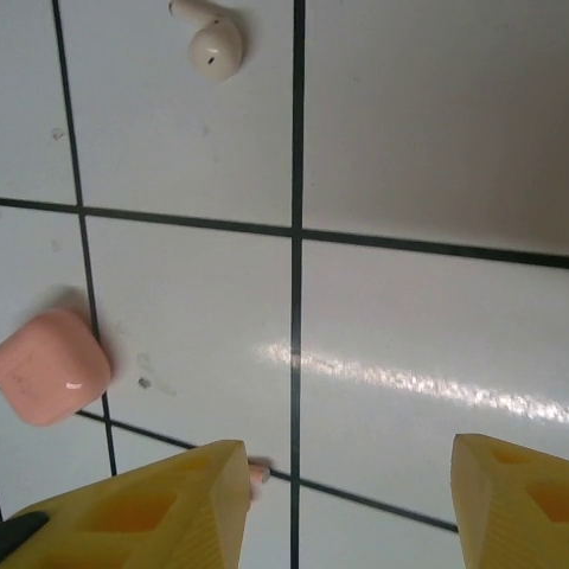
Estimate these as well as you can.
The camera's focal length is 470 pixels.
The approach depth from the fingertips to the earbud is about 9.5 cm.
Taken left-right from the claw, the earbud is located 4.1 cm left.
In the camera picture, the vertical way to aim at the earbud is up.
